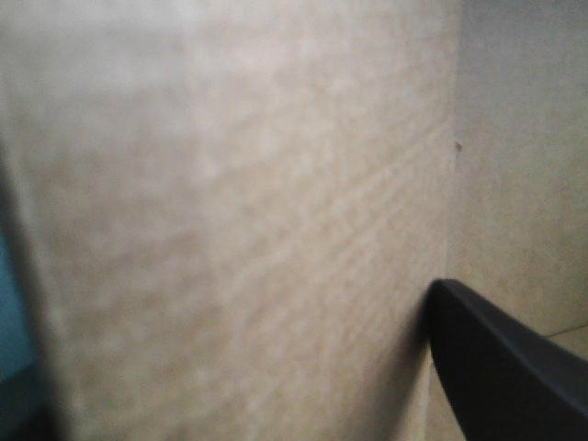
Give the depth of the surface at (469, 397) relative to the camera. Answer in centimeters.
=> 9.8 cm
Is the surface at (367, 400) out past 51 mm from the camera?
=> Yes
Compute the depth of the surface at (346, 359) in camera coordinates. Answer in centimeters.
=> 7.8 cm
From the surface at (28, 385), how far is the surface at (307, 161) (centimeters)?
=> 5.8 cm
